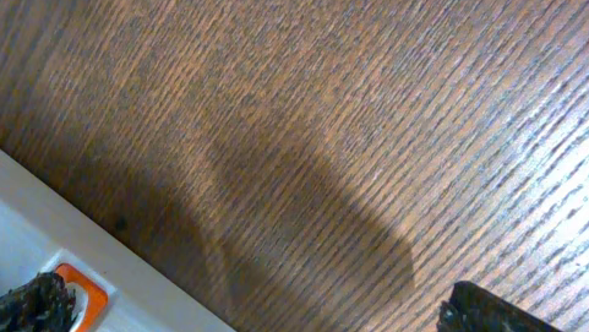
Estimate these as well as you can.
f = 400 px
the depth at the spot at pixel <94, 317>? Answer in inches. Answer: about 3.7 in
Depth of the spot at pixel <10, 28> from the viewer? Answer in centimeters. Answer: about 10.3 cm
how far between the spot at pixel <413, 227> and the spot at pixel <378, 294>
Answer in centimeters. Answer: about 2.1 cm
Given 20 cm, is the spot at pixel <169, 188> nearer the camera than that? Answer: yes
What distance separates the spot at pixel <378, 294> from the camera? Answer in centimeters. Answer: about 11.3 cm
